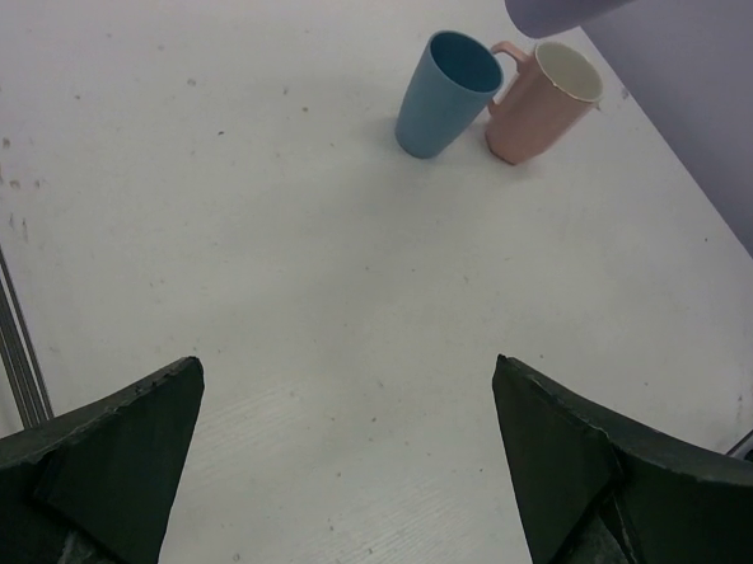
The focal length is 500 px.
measured fingertip distance to the pink mug:
0.442 m.
Euclidean distance to the dark blue cup from fingertips:
0.379 m.
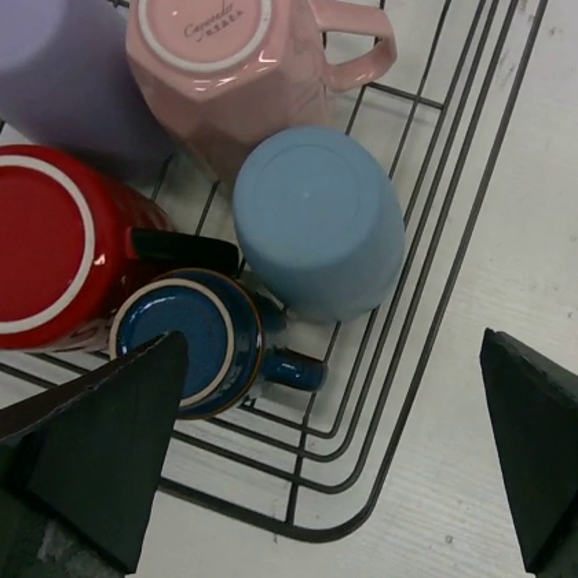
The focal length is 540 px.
measured fingertip distance to the light blue cup at (x=317, y=212):
0.060 m.
Euclidean distance to the pink mug at (x=231, y=70) from fingertips:
0.111 m.
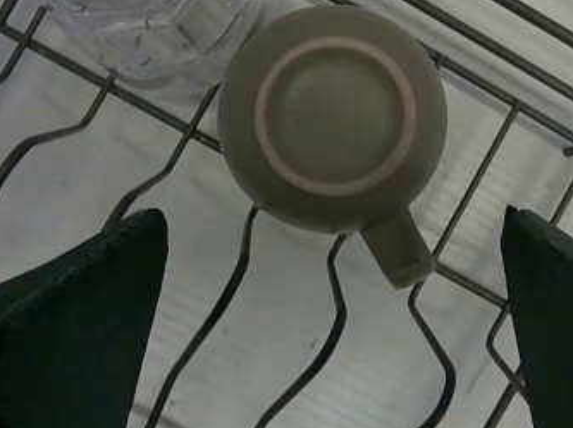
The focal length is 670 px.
measured fingertip distance to the beige mug:
0.041 m.
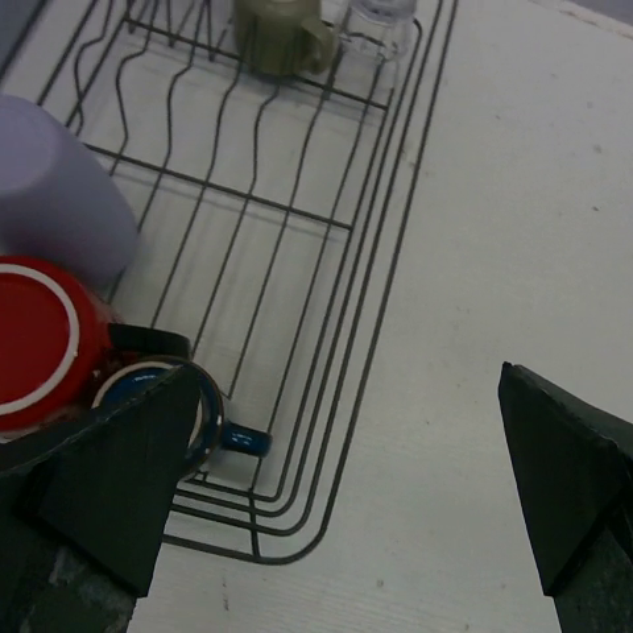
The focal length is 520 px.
measured fingertip distance to the red mug:
0.164 m.
